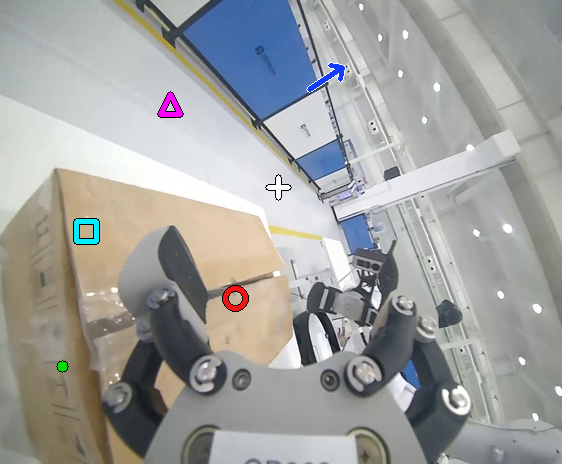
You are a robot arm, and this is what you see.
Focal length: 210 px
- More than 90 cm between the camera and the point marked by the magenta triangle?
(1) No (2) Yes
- 2
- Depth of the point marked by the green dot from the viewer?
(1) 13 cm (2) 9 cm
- 1
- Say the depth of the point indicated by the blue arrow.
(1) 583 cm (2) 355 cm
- 1
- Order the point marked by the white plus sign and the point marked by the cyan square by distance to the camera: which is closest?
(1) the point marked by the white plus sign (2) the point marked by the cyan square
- 2
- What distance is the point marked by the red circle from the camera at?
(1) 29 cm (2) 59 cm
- 1
